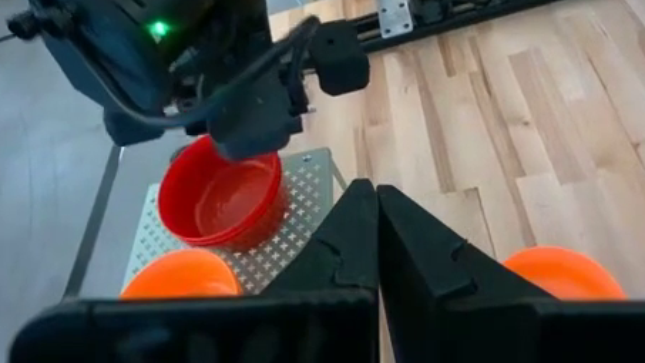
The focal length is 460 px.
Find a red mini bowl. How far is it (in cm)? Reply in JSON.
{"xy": [222, 197], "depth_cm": 47.6}
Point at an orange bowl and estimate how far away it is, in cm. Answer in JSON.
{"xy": [560, 269], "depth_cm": 44.2}
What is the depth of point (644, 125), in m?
0.528
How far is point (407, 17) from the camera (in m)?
0.749
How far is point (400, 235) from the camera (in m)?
0.079
